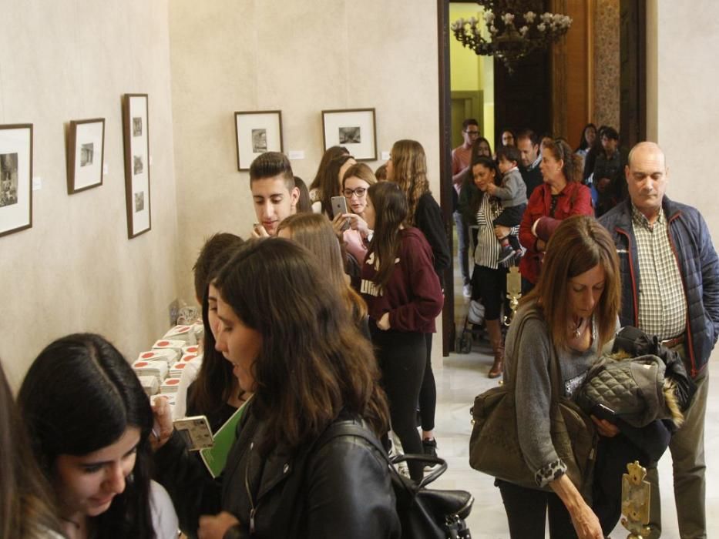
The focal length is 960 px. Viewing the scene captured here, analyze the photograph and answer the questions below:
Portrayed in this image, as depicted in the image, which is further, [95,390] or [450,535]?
[450,535]

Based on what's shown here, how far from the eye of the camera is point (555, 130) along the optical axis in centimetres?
1991

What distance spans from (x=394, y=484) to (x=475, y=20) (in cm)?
1294

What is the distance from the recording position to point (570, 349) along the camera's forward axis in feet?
11.5

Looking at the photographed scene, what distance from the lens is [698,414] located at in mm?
4734

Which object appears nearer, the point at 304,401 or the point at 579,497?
the point at 304,401

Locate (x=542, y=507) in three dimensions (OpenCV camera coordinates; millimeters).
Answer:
(701, 908, 3652)

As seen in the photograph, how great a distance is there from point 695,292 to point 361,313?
1705mm

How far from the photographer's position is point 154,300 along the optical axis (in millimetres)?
7980

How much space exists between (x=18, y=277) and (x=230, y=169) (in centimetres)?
449

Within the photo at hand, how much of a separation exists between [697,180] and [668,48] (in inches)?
51.0

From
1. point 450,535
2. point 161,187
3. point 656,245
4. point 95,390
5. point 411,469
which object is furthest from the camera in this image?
point 161,187

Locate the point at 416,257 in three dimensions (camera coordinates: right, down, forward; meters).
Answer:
(0.33, -0.07, 5.57)

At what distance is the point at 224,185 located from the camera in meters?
9.30

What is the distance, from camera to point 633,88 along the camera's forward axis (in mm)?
9570

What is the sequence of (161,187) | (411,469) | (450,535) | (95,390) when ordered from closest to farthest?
(95,390)
(450,535)
(411,469)
(161,187)

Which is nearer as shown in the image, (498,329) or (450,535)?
(450,535)

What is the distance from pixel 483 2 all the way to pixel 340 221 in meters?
9.18

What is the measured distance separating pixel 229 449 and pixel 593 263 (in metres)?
1.49

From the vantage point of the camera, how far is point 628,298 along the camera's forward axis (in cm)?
461

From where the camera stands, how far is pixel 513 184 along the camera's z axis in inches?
366

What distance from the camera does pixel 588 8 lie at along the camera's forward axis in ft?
59.1

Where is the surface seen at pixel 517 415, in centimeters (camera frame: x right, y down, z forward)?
(58, 53, 349)
